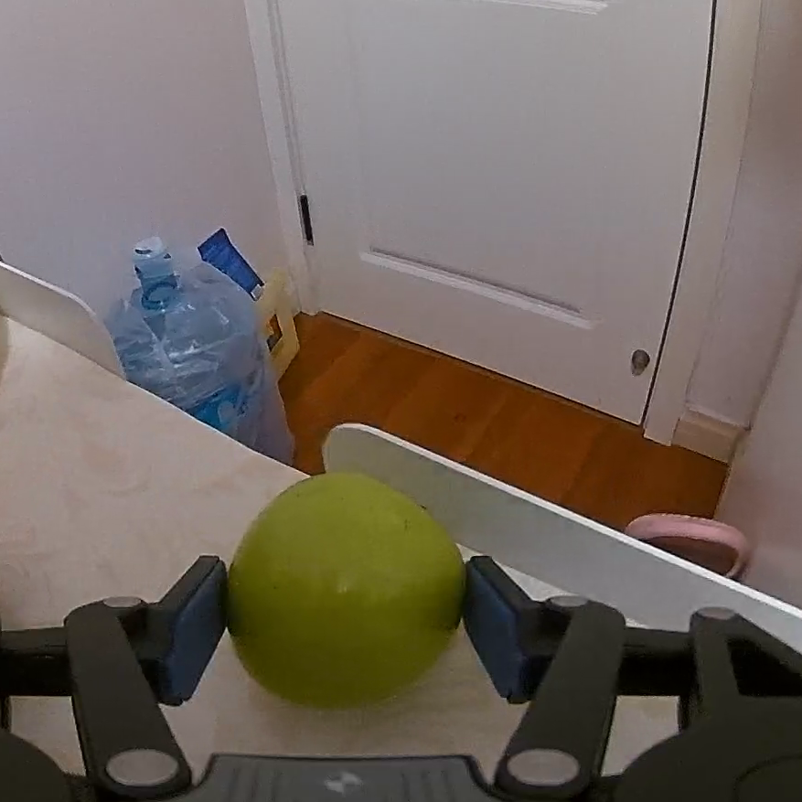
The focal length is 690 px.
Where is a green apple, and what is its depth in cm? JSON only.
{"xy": [343, 579], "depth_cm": 12.0}
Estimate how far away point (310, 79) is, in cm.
116.9
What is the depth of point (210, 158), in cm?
121.7
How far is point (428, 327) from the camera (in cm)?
140.2
